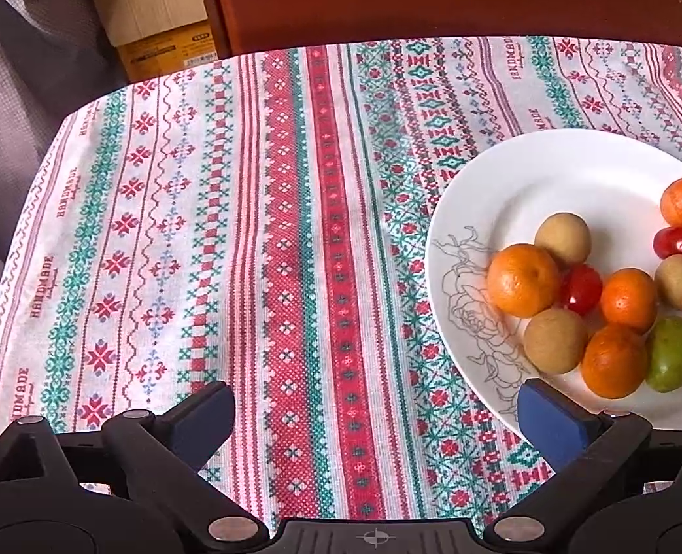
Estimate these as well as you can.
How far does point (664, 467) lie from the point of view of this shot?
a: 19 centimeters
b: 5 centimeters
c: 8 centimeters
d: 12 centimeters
c
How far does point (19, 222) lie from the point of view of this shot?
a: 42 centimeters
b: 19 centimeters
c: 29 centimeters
c
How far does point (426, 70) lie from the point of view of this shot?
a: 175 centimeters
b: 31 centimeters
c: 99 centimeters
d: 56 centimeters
b
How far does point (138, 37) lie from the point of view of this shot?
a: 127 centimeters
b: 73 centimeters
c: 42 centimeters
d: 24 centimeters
c
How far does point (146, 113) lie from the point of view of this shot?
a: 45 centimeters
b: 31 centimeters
b
